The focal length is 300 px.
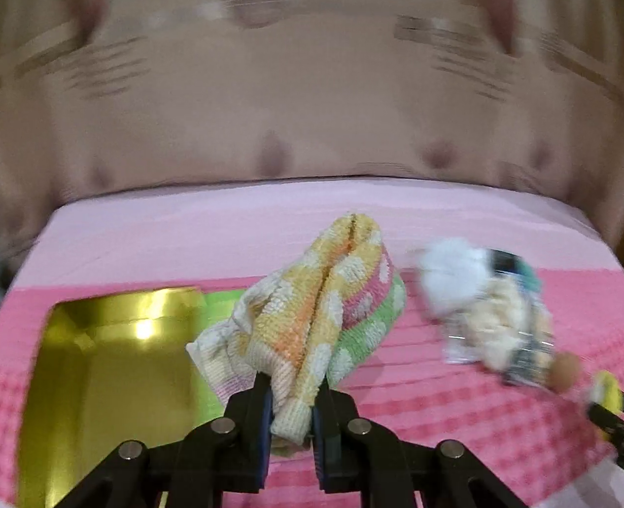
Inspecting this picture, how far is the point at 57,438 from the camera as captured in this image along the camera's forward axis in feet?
0.54

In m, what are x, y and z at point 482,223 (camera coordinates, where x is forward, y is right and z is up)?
(0.435, 0.277, 0.055)

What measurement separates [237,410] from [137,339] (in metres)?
0.24

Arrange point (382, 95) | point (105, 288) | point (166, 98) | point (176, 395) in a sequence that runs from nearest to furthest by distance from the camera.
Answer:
point (176, 395), point (105, 288), point (166, 98), point (382, 95)

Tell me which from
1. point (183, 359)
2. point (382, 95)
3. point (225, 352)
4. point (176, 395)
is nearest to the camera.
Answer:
point (225, 352)

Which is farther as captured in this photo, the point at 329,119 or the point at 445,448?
the point at 329,119

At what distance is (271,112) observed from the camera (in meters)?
0.39

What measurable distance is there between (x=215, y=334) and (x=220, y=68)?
1.190ft

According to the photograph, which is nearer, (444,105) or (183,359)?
(183,359)

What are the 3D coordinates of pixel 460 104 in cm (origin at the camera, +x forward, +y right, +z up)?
(38.7, 23.0, 23.4)

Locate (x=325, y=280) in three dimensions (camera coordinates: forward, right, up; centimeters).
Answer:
(12.4, 0.5, -1.1)

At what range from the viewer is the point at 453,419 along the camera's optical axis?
0.22 meters

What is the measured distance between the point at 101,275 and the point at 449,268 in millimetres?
415

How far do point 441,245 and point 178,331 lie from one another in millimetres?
288

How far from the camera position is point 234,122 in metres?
0.39

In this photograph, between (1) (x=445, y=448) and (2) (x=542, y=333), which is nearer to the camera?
(1) (x=445, y=448)

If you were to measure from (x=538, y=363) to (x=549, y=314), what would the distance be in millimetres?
107

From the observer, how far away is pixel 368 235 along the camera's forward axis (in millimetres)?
150

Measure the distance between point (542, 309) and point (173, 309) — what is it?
16.25 inches

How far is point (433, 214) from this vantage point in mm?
435

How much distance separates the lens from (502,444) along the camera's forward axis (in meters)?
0.20

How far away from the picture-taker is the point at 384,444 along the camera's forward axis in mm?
66

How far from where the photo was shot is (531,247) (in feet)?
1.33
